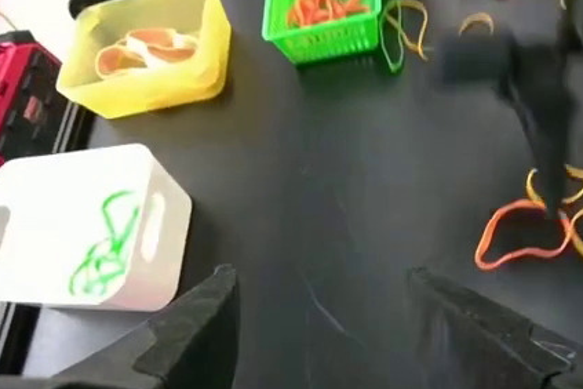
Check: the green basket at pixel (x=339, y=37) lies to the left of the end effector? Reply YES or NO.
NO
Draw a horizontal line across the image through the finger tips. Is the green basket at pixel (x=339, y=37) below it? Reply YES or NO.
NO
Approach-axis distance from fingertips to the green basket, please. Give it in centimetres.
35.8 cm
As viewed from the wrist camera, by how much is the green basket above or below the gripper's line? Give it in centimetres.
Up 6.2 cm
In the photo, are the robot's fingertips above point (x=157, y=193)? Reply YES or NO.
NO
